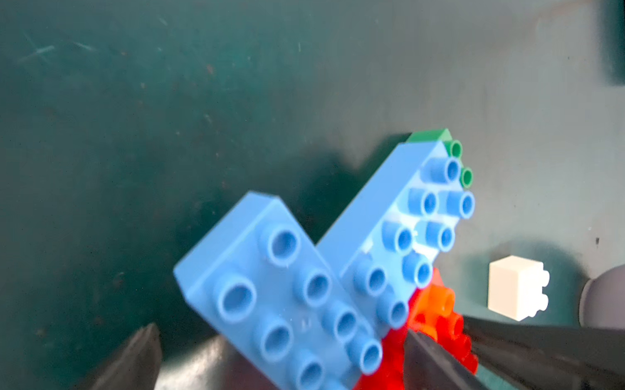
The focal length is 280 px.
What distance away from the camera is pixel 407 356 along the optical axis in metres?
0.098

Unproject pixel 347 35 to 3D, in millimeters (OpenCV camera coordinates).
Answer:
(15, -67, 127)

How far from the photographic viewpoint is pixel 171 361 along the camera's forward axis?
0.094 meters

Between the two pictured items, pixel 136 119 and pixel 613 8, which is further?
pixel 613 8

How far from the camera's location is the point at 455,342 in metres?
0.123

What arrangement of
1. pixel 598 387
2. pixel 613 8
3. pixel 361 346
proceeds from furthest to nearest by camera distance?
pixel 613 8 → pixel 598 387 → pixel 361 346

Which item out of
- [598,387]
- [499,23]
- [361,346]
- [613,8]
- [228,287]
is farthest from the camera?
[613,8]

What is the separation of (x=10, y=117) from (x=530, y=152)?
30.0 centimetres

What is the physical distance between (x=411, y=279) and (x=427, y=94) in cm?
10.1

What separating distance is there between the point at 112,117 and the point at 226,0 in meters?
0.055

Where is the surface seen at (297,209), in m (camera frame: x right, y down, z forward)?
(-0.007, 0.006, 0.119)

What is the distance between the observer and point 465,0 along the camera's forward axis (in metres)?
0.174

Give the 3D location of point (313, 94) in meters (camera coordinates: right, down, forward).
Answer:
(0.000, -0.040, 0.119)

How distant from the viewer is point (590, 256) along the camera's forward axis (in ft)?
1.089

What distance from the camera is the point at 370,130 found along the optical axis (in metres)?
0.139

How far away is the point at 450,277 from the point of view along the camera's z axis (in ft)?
0.612

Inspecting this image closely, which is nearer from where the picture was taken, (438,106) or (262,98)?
(262,98)

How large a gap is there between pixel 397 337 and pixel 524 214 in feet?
0.625

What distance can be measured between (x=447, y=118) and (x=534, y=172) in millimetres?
120

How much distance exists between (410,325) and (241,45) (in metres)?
0.115

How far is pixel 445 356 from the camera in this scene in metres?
0.082

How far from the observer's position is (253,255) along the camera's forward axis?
0.071 metres
